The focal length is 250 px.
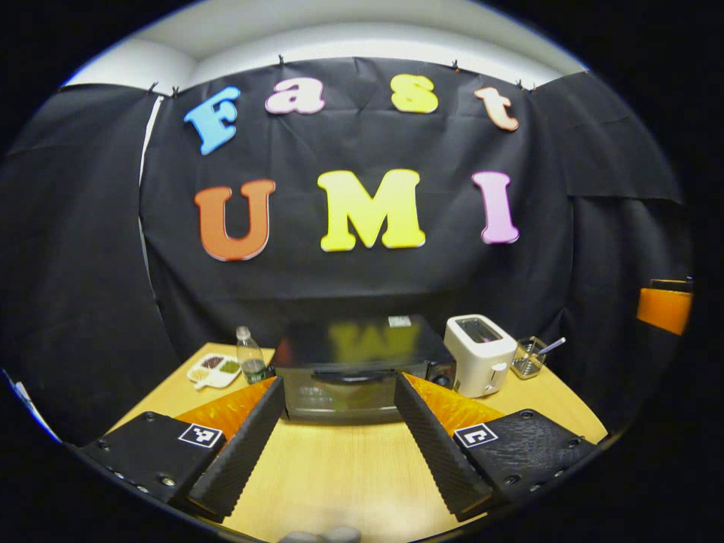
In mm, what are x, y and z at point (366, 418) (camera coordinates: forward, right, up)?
(376, 15, -315)

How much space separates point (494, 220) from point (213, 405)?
2.883 ft

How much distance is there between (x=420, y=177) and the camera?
0.723 meters

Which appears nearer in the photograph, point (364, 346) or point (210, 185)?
point (364, 346)

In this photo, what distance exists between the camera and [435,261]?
0.747 meters

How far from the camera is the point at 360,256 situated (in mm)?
740

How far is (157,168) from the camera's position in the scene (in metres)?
0.578

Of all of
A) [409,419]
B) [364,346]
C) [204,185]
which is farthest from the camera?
[204,185]

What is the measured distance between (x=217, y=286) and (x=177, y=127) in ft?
2.568

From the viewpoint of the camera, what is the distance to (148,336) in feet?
2.000

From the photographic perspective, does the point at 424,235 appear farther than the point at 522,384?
Yes

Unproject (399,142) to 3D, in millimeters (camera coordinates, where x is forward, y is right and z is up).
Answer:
(695, 133, 488)

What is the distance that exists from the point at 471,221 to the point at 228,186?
82.8 cm

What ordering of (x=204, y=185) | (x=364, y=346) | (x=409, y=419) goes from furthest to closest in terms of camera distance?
(x=204, y=185), (x=364, y=346), (x=409, y=419)

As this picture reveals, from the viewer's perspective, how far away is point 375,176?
71.7 centimetres

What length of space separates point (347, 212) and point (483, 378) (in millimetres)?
634

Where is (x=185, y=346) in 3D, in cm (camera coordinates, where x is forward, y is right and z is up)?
(74.7, -72.1, -34.9)

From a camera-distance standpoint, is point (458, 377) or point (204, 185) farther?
point (204, 185)

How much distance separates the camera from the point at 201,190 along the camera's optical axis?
66.6cm

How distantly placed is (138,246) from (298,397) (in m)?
0.822

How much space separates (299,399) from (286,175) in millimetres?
710

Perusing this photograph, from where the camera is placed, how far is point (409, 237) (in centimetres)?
75.1

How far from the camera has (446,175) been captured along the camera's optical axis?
0.722 m
